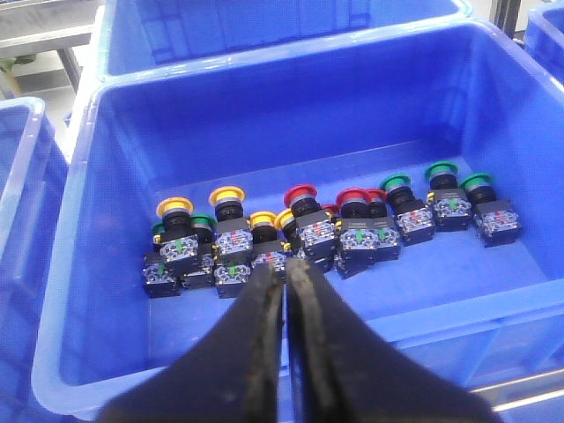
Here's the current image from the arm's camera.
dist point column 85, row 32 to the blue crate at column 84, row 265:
883 mm.
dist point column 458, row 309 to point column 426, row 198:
270 mm.
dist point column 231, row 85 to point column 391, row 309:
285 mm.
